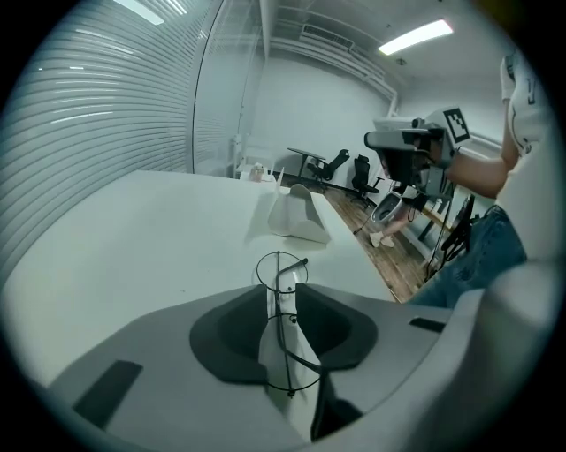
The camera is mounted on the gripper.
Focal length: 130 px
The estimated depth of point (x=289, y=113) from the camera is 2133 mm.
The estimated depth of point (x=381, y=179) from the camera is 2486 mm.
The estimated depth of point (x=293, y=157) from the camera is 2673 mm.
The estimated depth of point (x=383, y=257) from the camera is 1386 mm.
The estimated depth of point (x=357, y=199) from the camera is 2935 mm.
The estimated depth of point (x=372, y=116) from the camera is 2205 mm.
